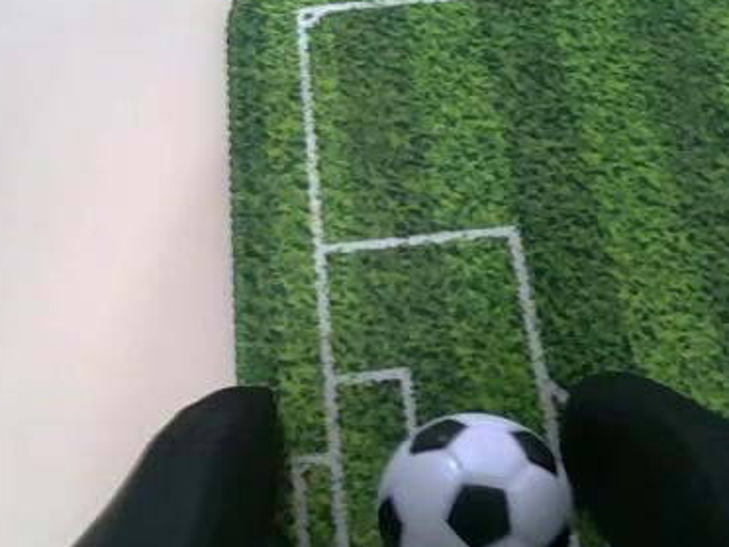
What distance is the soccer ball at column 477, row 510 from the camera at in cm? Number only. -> 7.8
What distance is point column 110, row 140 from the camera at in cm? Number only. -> 12.9
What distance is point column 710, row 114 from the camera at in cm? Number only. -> 12.3
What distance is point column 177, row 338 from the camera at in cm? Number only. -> 11.2
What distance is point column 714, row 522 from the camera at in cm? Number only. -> 6.2
